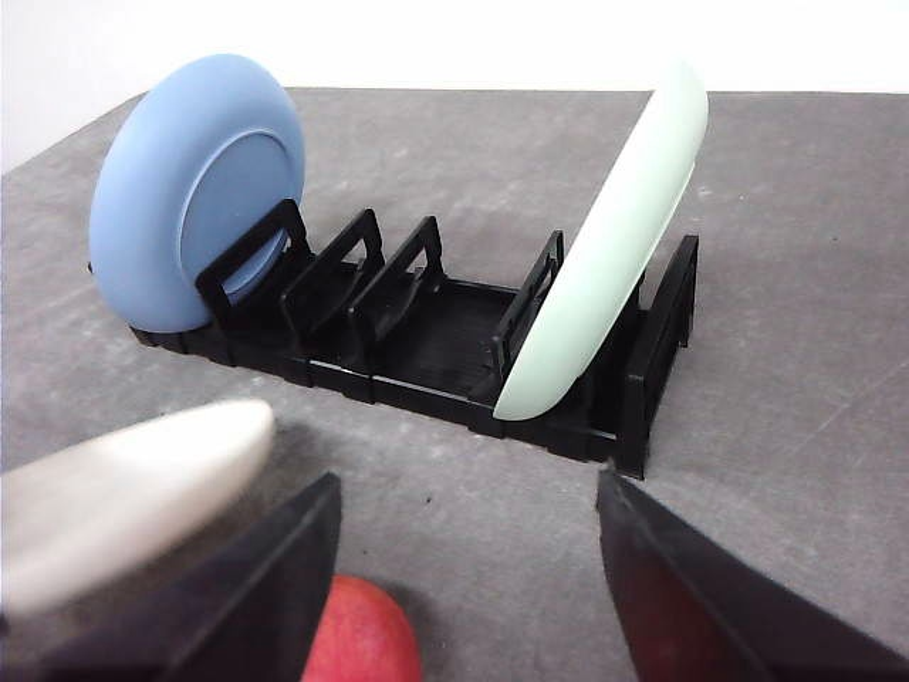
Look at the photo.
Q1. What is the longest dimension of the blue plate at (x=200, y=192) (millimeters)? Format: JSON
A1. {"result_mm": 182}

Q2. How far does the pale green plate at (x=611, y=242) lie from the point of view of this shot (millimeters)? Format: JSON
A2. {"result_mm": 244}

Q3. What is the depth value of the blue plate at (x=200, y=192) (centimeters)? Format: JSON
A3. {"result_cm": 40.6}

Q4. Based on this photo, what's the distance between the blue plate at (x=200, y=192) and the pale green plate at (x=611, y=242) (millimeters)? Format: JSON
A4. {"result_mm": 281}

